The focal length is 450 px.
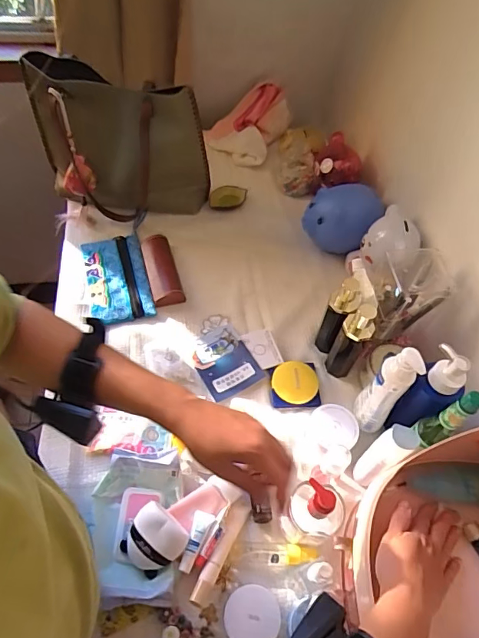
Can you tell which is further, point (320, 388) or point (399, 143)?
point (399, 143)

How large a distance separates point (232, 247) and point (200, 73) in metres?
0.56

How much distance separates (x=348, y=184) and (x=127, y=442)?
2.115ft

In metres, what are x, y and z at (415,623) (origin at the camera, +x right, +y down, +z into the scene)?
(0.161, 0.278, 0.415)

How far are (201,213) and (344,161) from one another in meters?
0.32

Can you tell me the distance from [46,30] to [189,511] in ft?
3.63

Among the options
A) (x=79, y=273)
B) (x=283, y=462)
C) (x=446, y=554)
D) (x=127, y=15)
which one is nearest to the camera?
(x=283, y=462)

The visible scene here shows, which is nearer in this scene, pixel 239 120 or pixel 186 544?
pixel 186 544

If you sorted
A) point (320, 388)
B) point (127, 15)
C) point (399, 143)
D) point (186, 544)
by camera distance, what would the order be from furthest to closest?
point (399, 143) → point (127, 15) → point (320, 388) → point (186, 544)

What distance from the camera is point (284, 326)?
859 mm

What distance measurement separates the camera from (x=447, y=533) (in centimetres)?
53.9

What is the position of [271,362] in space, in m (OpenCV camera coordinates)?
(0.056, 0.076, 0.793)

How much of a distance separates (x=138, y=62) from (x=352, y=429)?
1008 millimetres

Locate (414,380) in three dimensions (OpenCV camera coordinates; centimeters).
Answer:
(23.7, 8.4, 61.6)

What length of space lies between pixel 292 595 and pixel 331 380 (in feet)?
1.10

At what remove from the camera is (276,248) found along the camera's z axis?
0.96m

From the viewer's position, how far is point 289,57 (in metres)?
1.09

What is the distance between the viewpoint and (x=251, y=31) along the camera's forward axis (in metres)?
1.05

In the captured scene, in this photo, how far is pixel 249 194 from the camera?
107.3cm

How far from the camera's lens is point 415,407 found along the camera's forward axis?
2.126ft

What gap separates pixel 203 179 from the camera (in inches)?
37.30

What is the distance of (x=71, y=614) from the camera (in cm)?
40.3

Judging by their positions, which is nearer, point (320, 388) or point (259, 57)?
point (320, 388)
